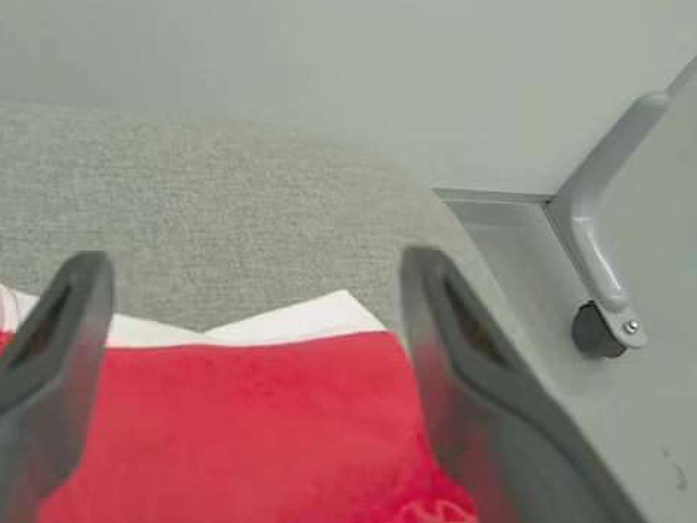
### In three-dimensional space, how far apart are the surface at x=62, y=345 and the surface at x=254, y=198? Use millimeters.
224

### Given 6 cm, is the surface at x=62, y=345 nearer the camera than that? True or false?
False.

